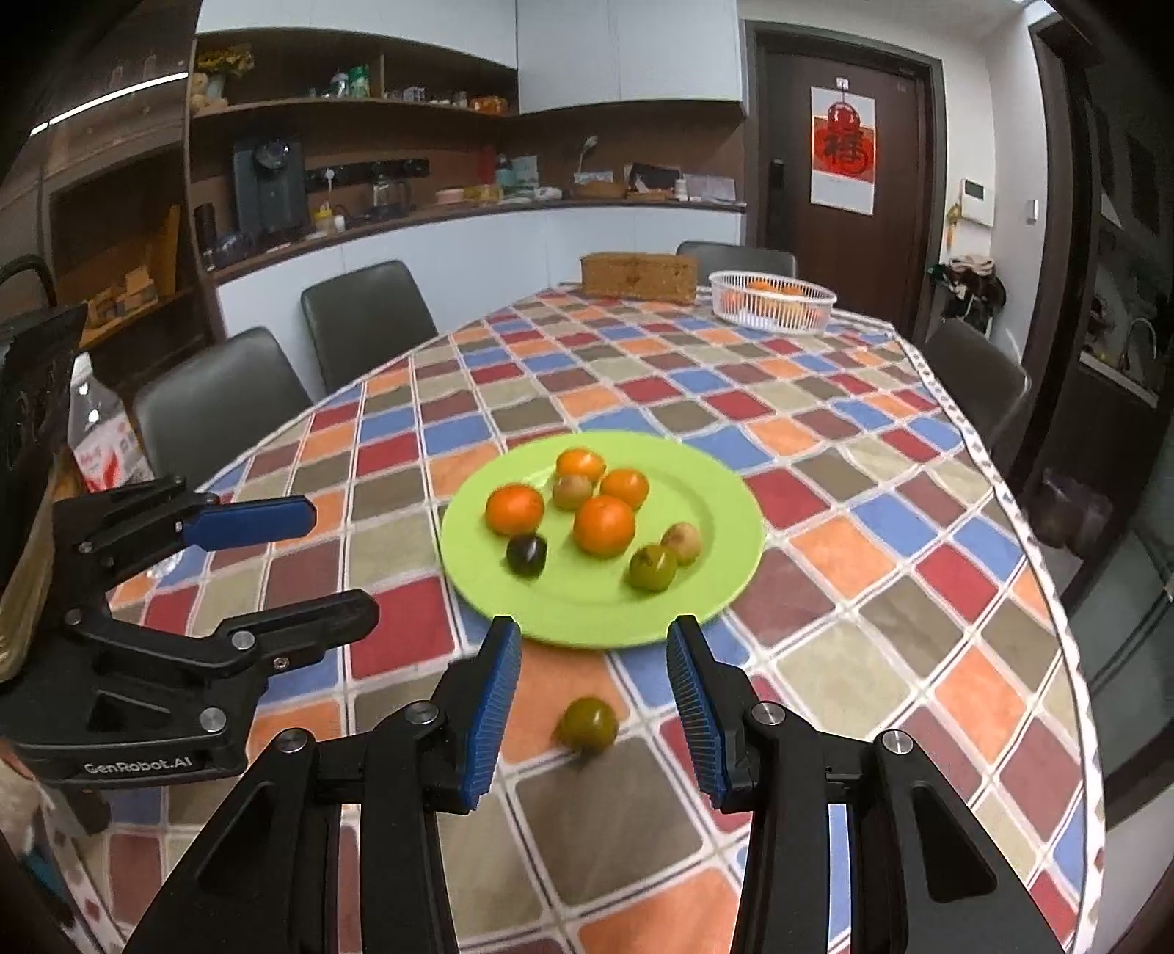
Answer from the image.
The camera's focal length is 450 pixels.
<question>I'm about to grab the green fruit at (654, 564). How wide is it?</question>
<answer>Approximately 1.1 in</answer>
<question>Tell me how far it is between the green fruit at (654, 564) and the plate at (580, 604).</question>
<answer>Approximately 1.9 in</answer>
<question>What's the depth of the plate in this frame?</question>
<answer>Approximately 10.2 in</answer>
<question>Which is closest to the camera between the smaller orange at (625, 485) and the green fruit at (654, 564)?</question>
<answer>The green fruit</answer>
